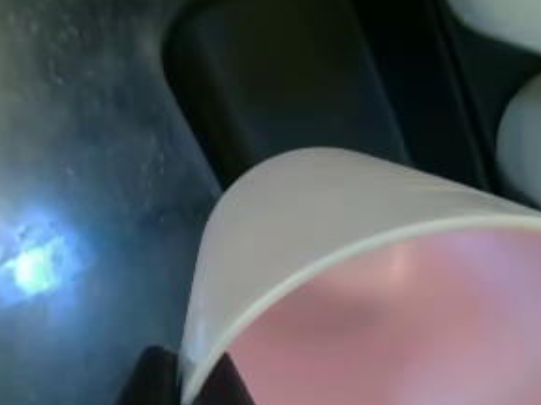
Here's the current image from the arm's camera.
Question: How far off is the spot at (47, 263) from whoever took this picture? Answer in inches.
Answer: The camera is 9.7 in from the spot at (47, 263).

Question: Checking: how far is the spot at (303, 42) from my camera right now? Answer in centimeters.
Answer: It's 25.0 cm away.

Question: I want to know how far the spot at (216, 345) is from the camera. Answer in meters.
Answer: Maybe 0.084 m.

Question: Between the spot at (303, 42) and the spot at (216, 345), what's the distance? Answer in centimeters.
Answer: Straight line: 18.7 cm.

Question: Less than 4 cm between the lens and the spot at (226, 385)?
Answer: no

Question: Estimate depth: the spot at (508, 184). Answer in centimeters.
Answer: 27.3 cm from the camera.

